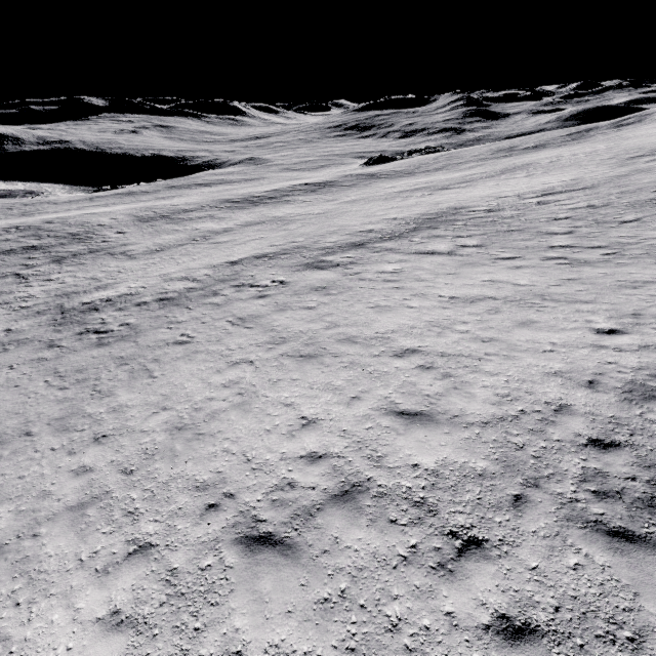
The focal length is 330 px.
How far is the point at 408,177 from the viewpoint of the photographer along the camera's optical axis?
162 feet

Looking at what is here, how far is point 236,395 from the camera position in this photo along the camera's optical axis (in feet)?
31.7

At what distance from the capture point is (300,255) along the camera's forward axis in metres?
21.0

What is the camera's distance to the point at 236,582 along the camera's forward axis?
17.5 feet

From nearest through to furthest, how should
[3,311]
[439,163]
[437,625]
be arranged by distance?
[437,625]
[3,311]
[439,163]

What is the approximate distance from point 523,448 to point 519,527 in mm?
1738

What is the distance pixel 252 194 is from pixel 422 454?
170 ft

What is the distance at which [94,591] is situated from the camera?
5.56 m

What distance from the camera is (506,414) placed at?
7.55 m

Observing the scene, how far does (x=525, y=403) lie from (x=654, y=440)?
225 centimetres

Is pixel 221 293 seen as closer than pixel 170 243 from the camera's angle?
Yes

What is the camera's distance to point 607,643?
4.15 m

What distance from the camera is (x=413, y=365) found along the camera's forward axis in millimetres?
9633

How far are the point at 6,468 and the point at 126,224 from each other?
37.9m

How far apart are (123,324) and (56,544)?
11437 millimetres

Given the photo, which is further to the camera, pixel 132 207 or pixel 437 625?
pixel 132 207

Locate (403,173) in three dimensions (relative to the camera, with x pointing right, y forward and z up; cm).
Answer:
(1216, 5294, 2490)

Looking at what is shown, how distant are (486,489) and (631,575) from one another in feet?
6.76

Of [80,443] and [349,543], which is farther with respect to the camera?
[80,443]

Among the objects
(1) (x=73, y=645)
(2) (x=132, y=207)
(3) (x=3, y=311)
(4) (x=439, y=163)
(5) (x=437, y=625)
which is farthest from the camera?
(4) (x=439, y=163)

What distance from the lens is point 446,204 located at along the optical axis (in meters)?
27.7

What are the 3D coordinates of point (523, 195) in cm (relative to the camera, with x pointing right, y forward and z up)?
(1525, 2561, 1036)

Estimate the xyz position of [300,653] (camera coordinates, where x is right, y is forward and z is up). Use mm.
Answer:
(-368, 4449, -4414)
